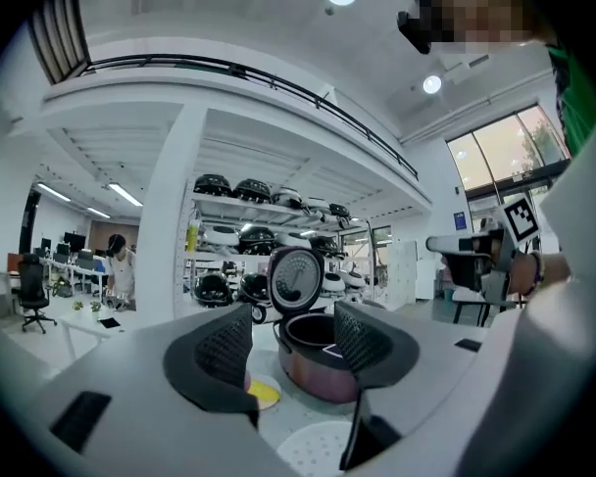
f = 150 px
Okay, point (389, 224) versus point (332, 172): which one's closer to the camera?
Point (332, 172)
Could you estimate how far point (173, 233) is from the camera? Roughly is fine.
0.8m
So is point (176, 131) further from the camera than 2m, would you say?
No
